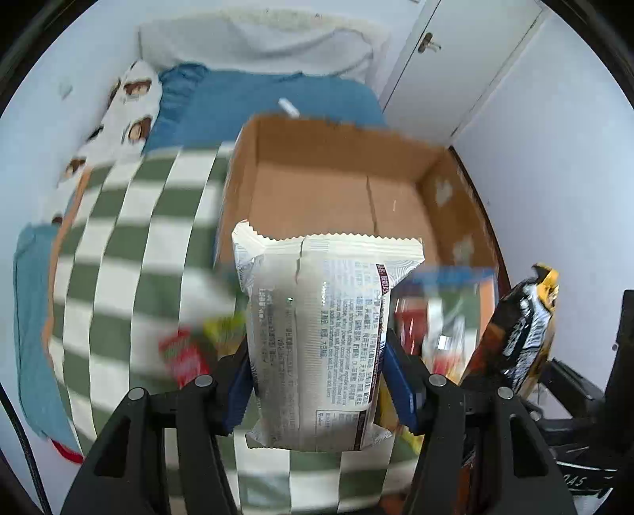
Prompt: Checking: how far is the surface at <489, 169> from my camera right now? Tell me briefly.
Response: That's 1542 mm.

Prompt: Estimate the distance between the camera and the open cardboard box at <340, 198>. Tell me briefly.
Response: Approximately 387 mm.

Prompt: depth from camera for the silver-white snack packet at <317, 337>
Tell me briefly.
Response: I'd say 84 mm.

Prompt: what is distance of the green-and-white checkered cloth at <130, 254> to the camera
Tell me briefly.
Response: Its depth is about 282 mm.

